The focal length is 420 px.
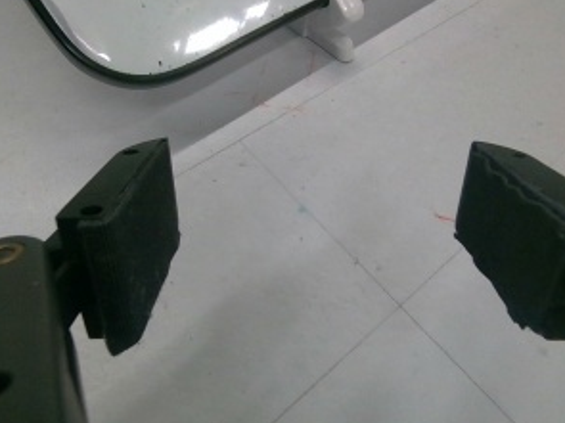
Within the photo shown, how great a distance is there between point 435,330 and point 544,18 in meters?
0.202

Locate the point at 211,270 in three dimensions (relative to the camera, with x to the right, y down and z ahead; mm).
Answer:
(-24, 21, 145)

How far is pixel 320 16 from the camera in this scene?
0.193 m

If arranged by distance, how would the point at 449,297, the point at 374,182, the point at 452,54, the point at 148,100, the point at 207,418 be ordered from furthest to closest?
1. the point at 452,54
2. the point at 148,100
3. the point at 374,182
4. the point at 449,297
5. the point at 207,418

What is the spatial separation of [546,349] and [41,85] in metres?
0.232

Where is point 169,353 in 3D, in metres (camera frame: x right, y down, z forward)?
(-0.035, 0.044, 0.130)

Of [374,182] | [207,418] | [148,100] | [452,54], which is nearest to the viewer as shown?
[207,418]

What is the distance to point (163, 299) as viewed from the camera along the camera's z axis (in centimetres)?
13.9

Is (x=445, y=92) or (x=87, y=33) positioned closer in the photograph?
(x=87, y=33)

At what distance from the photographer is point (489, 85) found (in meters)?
0.200

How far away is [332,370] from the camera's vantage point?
129mm

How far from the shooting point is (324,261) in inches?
5.83

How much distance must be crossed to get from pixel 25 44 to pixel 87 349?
0.162m

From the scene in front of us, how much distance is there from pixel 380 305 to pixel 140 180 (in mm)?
91

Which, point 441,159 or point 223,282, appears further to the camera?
point 441,159

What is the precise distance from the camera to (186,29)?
0.154 metres

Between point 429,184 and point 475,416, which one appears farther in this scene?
point 429,184

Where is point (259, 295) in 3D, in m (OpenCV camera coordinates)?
(-0.008, 0.028, 0.141)

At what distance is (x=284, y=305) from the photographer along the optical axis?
139mm

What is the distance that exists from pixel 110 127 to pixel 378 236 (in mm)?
121

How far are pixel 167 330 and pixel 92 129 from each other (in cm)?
9.7

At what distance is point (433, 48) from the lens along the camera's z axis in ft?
0.696

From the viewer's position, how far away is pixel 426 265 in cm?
14.9
